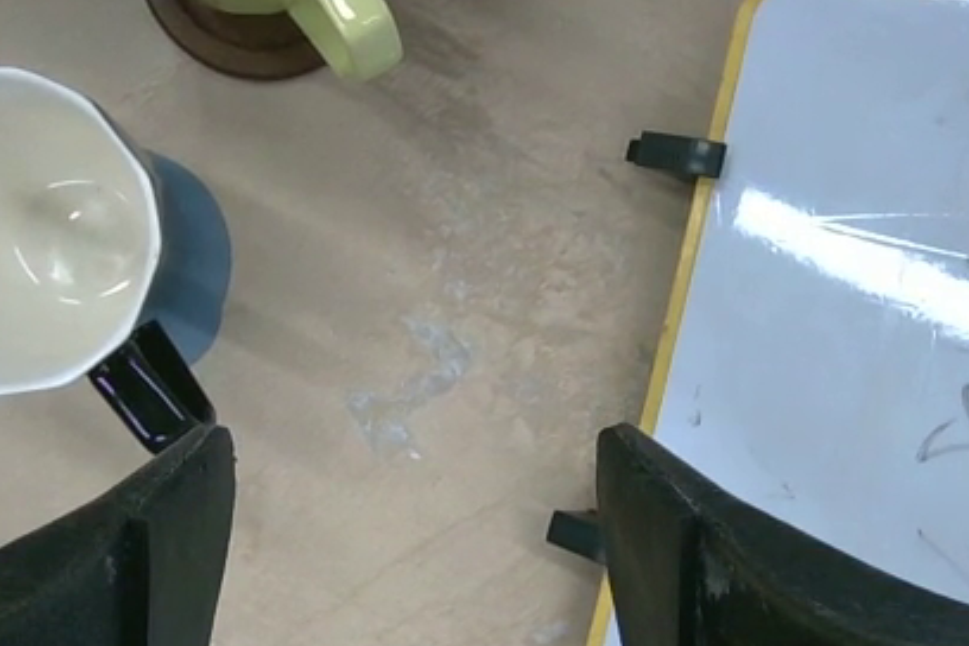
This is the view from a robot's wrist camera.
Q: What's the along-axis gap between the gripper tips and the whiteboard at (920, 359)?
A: Around 0.110 m to go.
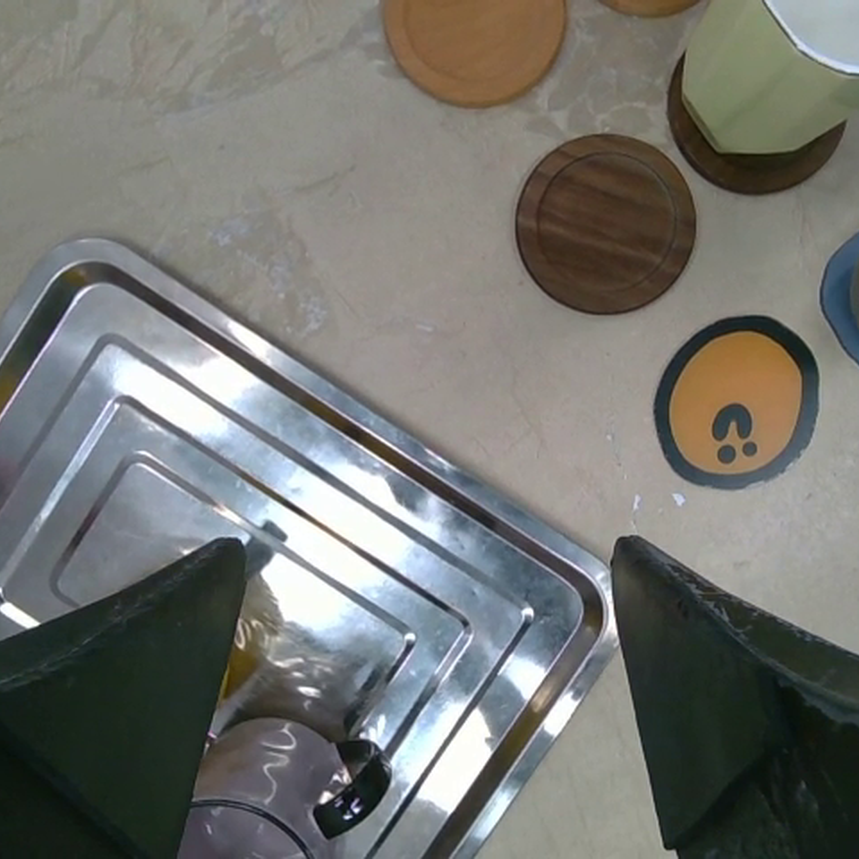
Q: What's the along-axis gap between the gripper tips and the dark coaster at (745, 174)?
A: Around 0.248 m to go.
